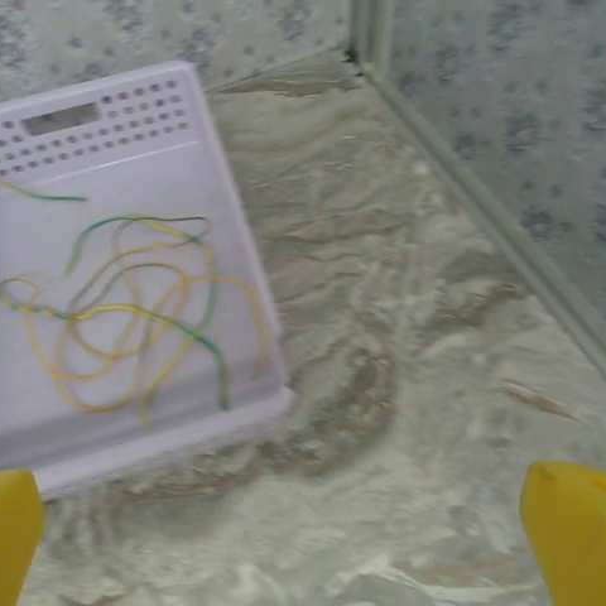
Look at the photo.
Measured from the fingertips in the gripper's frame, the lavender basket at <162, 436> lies 6 centimeters to the left, 11 centimeters down and 14 centimeters forward.
